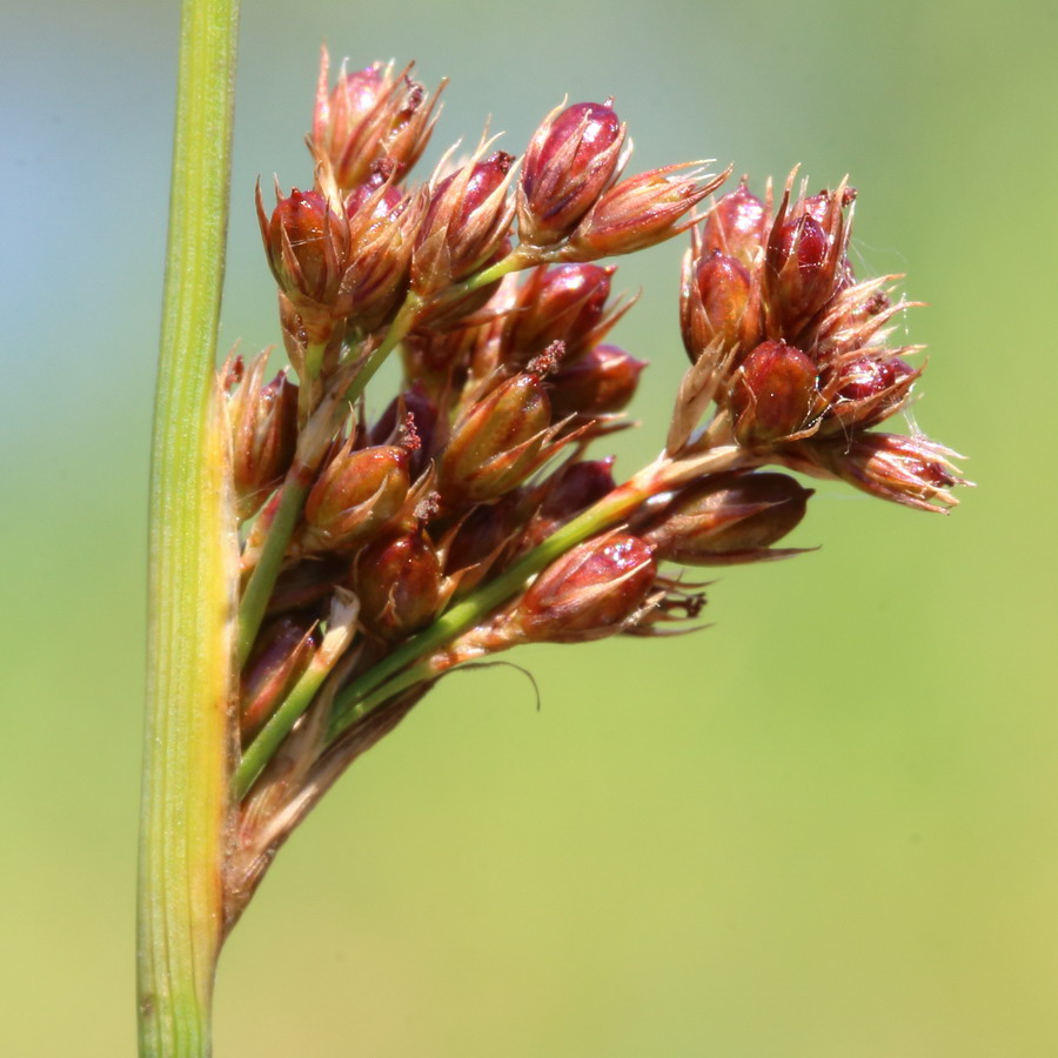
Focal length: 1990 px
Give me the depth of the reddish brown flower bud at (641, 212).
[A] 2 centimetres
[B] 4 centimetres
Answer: [B] 4 centimetres
